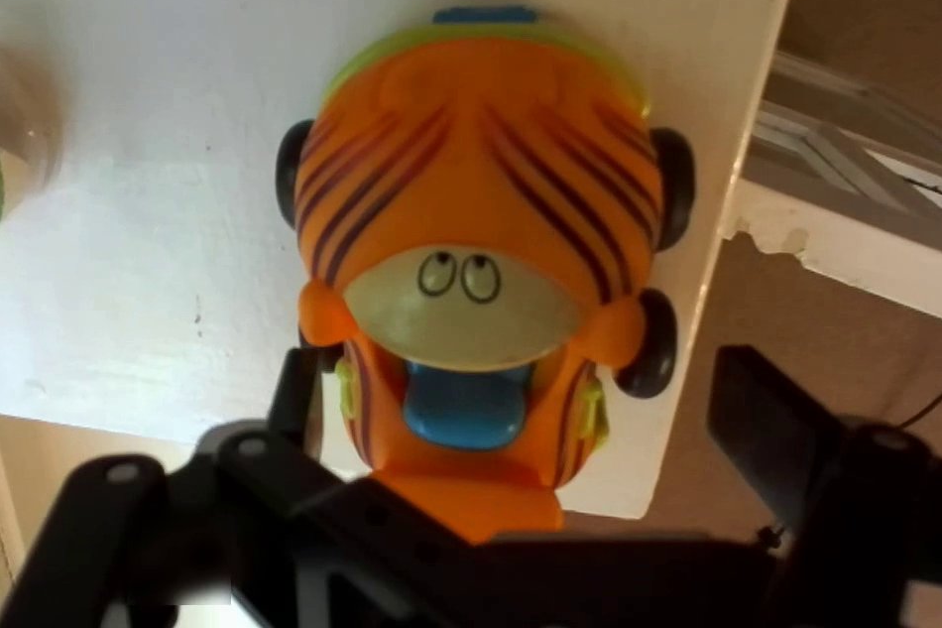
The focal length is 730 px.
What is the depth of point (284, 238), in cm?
21.4
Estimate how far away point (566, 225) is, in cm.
13.6
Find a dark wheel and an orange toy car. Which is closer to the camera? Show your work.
Dark wheel: at (672, 148), depth: about 16.1 cm
Orange toy car: at (483, 189), depth: about 13.6 cm
Depths: 13.6 < 16.1
Closer to the camera: orange toy car
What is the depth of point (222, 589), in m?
0.117
